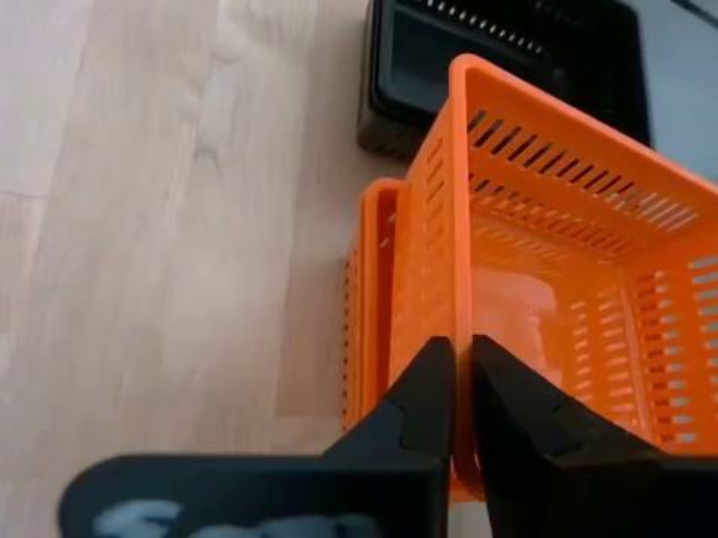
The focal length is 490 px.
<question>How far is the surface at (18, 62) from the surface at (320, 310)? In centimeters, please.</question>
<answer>15.0 cm or so.</answer>
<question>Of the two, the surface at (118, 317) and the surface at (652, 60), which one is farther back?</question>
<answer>It would be the surface at (652, 60).</answer>
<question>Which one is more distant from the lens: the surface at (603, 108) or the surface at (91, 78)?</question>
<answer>Looks like the surface at (603, 108).</answer>
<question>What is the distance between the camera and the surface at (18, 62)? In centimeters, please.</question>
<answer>19.9 cm or so.</answer>
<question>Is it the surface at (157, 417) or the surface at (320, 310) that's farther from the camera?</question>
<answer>The surface at (320, 310) is further away.</answer>
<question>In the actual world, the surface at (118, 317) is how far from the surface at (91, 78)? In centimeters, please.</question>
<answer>Estimated: 9.8 cm.</answer>
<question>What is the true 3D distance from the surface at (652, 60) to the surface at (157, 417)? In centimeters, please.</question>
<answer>Roughly 211.8 cm.</answer>
